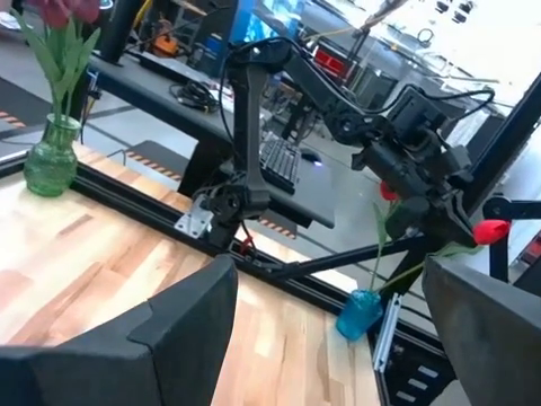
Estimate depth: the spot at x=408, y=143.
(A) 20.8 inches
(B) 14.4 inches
A
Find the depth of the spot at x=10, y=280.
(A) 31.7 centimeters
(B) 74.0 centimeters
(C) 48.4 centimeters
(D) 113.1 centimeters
C
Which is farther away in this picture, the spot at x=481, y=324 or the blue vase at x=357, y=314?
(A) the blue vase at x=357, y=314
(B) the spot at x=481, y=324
A
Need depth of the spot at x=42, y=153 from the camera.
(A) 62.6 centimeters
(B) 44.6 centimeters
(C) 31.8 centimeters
A
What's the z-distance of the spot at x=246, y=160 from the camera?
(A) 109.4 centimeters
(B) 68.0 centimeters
B
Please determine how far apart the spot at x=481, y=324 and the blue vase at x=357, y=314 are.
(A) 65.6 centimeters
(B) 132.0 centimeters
A
